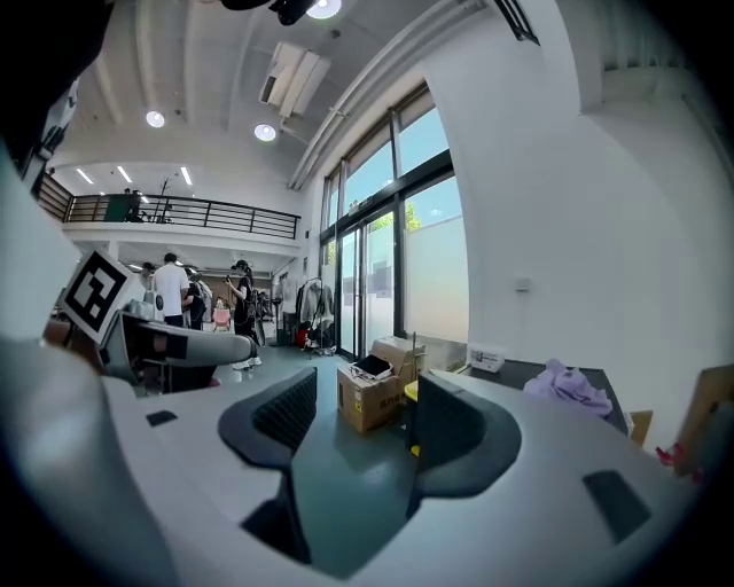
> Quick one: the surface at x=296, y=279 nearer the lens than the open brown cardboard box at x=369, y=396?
no
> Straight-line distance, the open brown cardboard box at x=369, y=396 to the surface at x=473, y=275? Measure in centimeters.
My estimate is 116 centimeters.
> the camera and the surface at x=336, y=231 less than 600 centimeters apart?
yes
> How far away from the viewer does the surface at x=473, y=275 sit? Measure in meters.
I'd say 1.12 meters.
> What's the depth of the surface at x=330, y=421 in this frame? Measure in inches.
Roughly 50 inches from the viewpoint.
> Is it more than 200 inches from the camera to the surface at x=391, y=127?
no
